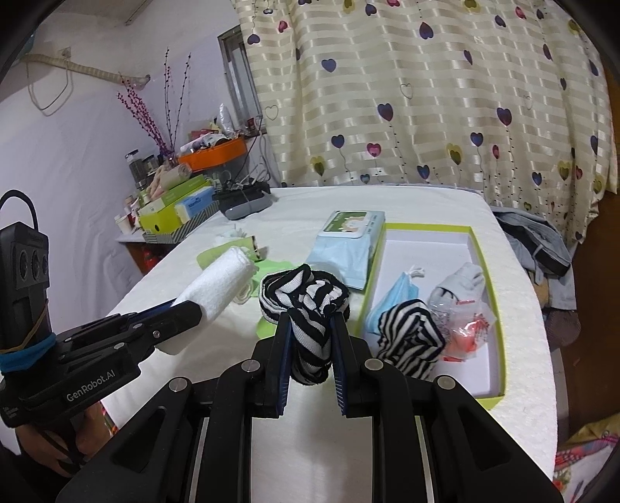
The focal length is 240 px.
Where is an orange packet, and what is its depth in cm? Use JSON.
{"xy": [469, 329], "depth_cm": 17.0}
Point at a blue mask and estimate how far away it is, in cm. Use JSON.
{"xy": [399, 294], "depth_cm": 25.1}
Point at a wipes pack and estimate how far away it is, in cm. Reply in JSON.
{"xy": [349, 248], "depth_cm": 30.0}
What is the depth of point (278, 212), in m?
0.601
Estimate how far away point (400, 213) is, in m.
0.464
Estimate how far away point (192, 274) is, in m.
0.450
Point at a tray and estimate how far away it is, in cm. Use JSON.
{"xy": [477, 255], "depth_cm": 27.9}
